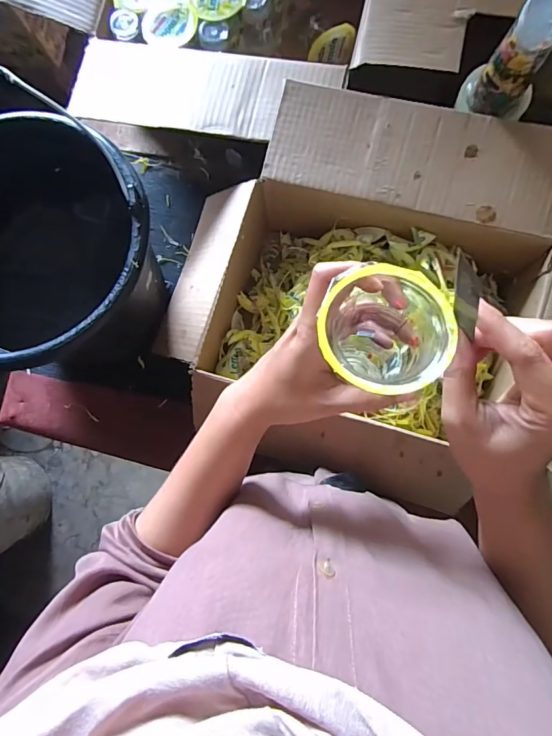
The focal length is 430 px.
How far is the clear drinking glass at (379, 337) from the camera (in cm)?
28.0
